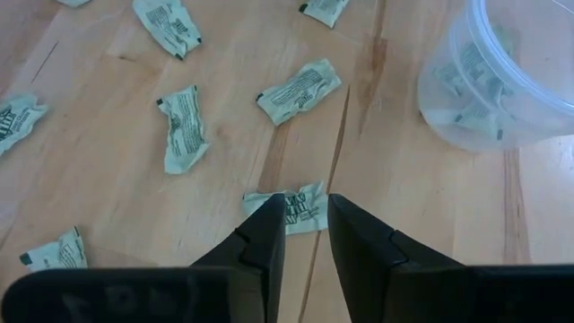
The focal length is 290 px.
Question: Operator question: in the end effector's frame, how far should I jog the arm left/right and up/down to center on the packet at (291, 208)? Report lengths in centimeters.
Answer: Move 0.6 centimeters left and 3.5 centimeters down.

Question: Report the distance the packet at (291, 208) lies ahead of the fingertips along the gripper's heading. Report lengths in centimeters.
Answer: 6.2 centimeters ahead.

